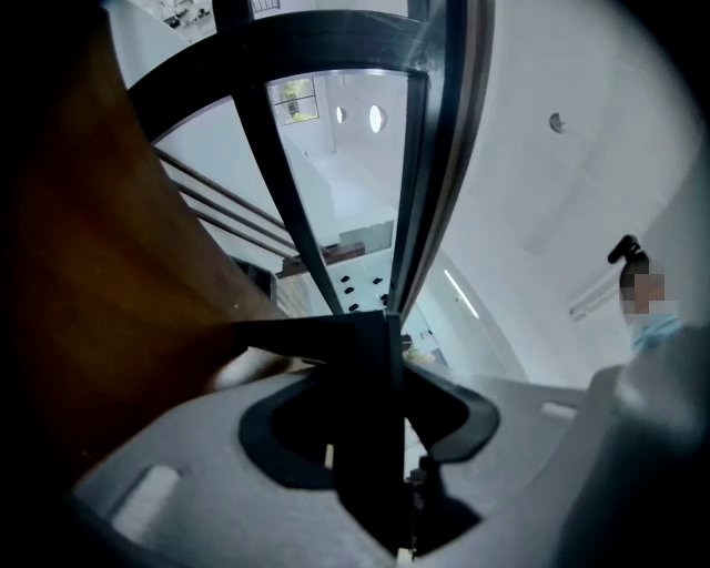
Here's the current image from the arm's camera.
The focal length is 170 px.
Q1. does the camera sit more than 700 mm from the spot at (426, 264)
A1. No

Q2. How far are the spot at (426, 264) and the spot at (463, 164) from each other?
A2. 236 mm

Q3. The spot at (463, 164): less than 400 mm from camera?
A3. Yes

